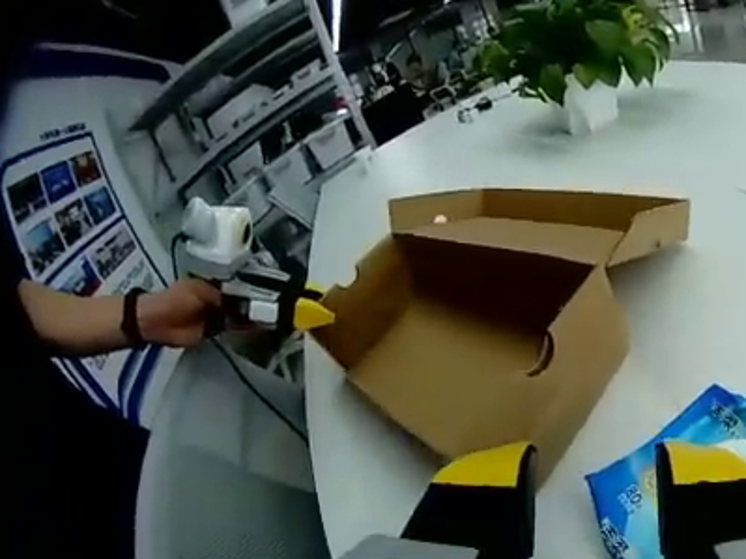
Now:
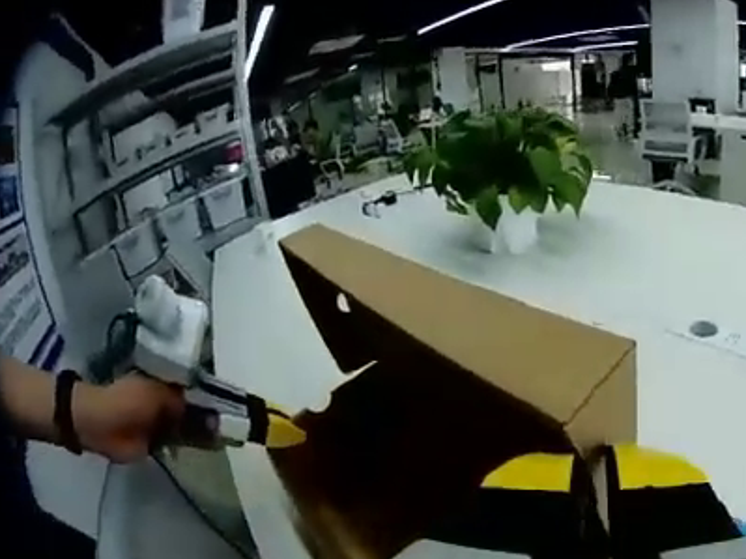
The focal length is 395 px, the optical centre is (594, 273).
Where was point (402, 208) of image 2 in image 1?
[496, 110]
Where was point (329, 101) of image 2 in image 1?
[432, 35]
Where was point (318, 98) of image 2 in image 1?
[419, 34]
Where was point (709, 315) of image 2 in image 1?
out of view
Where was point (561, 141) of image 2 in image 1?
[626, 13]
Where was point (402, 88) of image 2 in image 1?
[503, 9]
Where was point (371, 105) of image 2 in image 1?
[475, 31]
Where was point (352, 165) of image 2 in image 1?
[464, 89]
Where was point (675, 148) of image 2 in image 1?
out of view
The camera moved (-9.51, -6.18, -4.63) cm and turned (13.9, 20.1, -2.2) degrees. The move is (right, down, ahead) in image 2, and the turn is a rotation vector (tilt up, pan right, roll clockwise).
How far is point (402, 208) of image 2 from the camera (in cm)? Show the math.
Same point in image 1: (496, 110)
Lens distortion: too large to triangulate
Estimated depth ≈ 120.4 cm
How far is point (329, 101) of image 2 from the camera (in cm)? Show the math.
Same point in image 1: (432, 35)
Lens distortion: too large to triangulate
Estimated depth ≈ 447.9 cm
